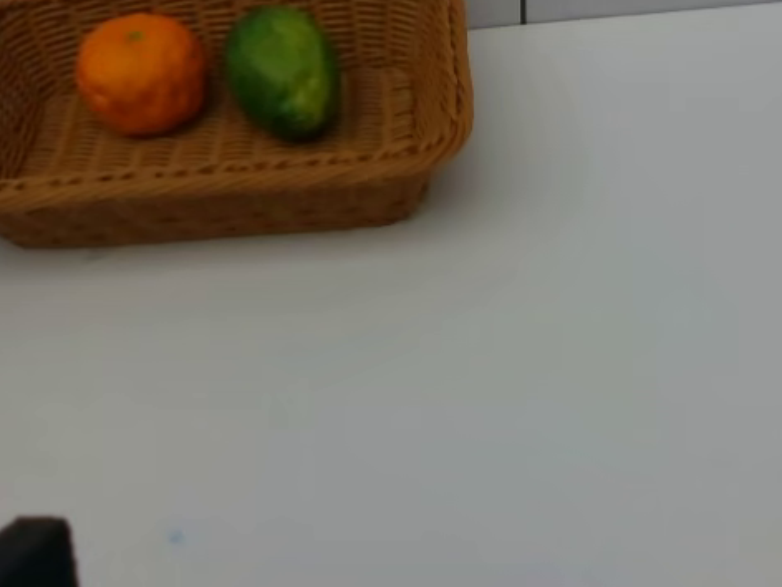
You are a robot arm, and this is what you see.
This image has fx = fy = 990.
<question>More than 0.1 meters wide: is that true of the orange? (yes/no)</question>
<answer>No</answer>
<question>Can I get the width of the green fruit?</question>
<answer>Approx. 0.063 meters</answer>
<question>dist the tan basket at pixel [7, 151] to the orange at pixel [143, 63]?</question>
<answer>Approx. 0.097 meters</answer>
